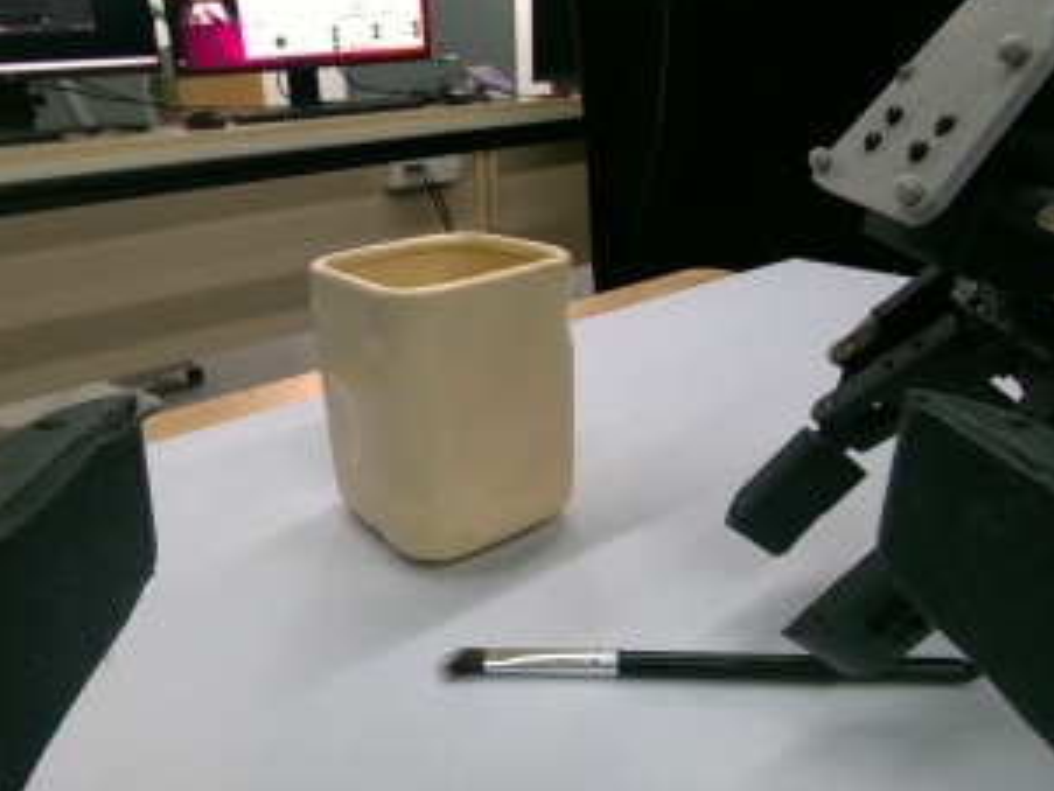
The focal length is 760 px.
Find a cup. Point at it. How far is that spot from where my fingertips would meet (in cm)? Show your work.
Where the fingertips would meet: pixel (501, 417), depth ≈ 11.2 cm
Cup: pixel (442, 306), depth ≈ 24.7 cm
Forward = object depth − fingertip depth = 24.7 − 11.2 = 13.5 cm
Right of the fingertips ≈ -0.6 cm
Down from the fingertips ≈ -2.8 cm
Distance = √(forward² + right² + down²) = √(13.5² + (-0.6)² + (-2.8)²) = 13.8 cm
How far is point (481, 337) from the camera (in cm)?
25.8
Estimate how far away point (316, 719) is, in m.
0.220
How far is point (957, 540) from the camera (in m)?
0.078
